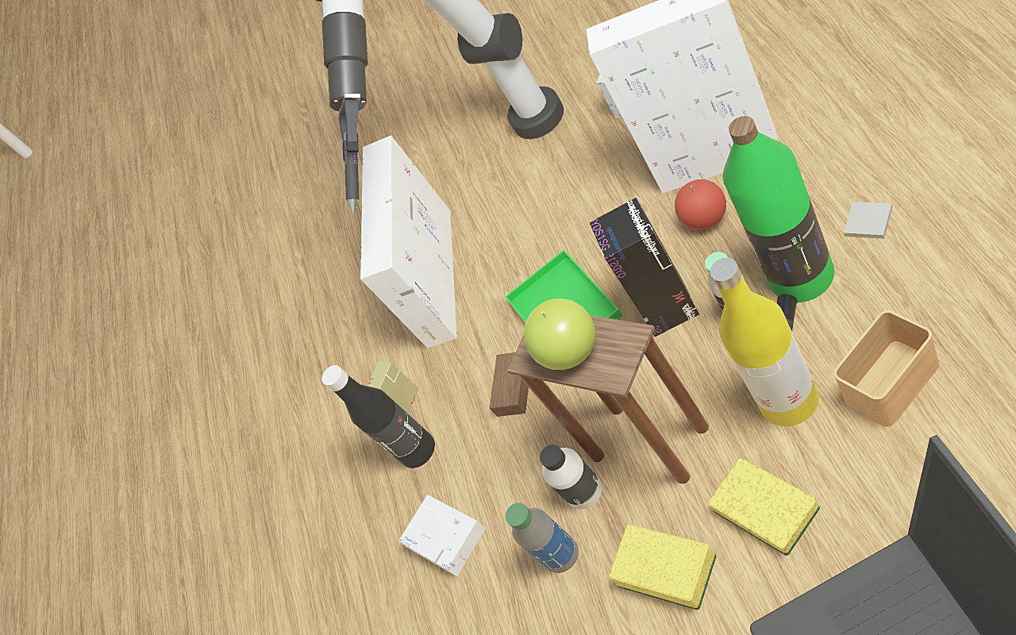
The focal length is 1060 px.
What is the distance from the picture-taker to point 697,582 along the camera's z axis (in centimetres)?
123.8

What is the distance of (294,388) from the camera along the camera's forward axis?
1750mm

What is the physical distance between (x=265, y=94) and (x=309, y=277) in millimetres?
582

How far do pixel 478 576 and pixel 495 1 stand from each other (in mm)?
1178

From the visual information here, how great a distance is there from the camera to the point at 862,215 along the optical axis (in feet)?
4.714

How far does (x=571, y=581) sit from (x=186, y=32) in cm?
181.1

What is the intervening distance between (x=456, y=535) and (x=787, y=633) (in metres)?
0.455

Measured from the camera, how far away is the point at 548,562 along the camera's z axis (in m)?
1.331

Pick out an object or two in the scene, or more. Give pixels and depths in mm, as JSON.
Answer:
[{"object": "box", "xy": [644, 267], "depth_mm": 1374}, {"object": "bottle", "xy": [542, 537], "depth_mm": 1287}]

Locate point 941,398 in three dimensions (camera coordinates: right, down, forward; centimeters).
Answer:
(51.9, 9.6, 126.3)

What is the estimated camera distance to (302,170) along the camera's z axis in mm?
2062

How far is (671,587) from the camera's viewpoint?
124.6 centimetres

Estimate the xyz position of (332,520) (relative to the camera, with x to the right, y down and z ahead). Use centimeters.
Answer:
(-26.1, 30.1, 156.9)

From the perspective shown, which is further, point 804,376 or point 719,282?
point 804,376

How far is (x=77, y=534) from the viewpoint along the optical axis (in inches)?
70.55

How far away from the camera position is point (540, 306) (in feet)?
3.889

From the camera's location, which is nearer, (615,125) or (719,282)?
(719,282)

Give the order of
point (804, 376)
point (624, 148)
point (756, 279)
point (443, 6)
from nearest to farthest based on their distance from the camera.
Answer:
point (804, 376) → point (756, 279) → point (443, 6) → point (624, 148)
